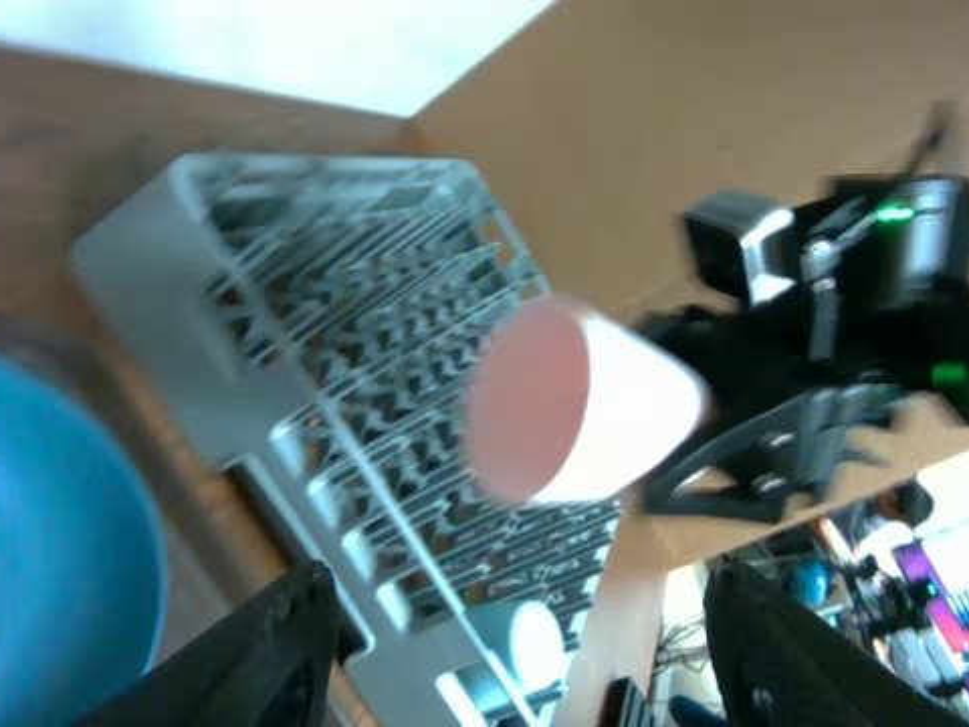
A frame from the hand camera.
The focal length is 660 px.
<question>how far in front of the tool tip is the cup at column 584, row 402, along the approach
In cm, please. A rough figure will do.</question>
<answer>12 centimeters.</answer>
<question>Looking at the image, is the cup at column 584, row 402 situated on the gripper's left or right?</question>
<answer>Right.</answer>
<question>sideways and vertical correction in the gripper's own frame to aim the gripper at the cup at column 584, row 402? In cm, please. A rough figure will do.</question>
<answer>2 centimeters to the right, 4 centimeters down.</answer>
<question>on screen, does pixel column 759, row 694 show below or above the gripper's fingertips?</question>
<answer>Below.</answer>
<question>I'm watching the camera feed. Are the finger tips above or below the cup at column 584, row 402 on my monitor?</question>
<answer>Below.</answer>
